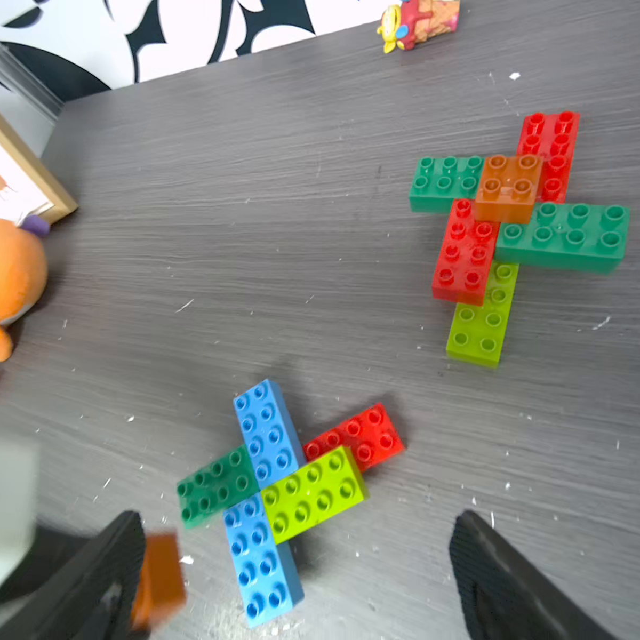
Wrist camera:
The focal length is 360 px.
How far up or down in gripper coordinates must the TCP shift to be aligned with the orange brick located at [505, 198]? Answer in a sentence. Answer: Shift 5.3 cm up.
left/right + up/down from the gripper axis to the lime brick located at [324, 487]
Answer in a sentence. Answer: In the gripper's frame, pointing the fingers straight at the lime brick located at [324, 487] calls for a shift of 1.1 cm right and 9.9 cm down.
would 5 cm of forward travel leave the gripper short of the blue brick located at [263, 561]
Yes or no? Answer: Yes
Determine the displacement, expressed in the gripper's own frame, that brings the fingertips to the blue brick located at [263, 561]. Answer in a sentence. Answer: It's 2.6 cm left, 13.5 cm down and 7.4 cm forward.
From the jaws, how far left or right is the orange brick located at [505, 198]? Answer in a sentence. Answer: It's 12.1 cm right.
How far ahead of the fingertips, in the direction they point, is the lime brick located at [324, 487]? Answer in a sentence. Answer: It's 9.5 cm.
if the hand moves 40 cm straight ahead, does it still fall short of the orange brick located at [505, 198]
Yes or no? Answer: No
